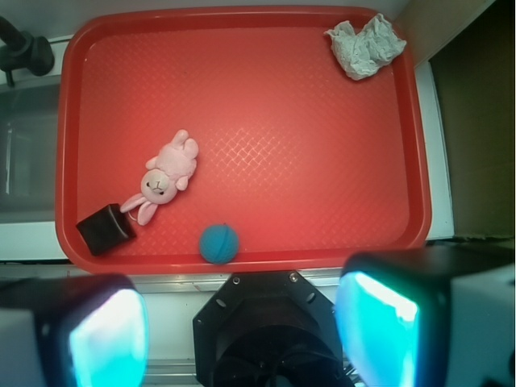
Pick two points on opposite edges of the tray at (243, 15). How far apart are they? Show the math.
True span ≈ 41.7 cm
Edge pixels: (58, 143), (422, 136)
Apparent span = √((422 − 58)² + (143 − 136)²) = 364 px
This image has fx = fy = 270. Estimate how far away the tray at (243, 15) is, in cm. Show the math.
Distance from the camera = focal length × true span ÷ apparent span = 270 × 41.7 ÷ 364 = 30.9 cm
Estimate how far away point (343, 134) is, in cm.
30.8
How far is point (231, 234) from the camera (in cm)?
26.4
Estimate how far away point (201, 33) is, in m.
0.316
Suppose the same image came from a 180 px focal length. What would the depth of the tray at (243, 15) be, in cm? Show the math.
Distance from the camera = focal length × true span ÷ apparent span = 180 × 41.7 ÷ 364 = 20.6 cm
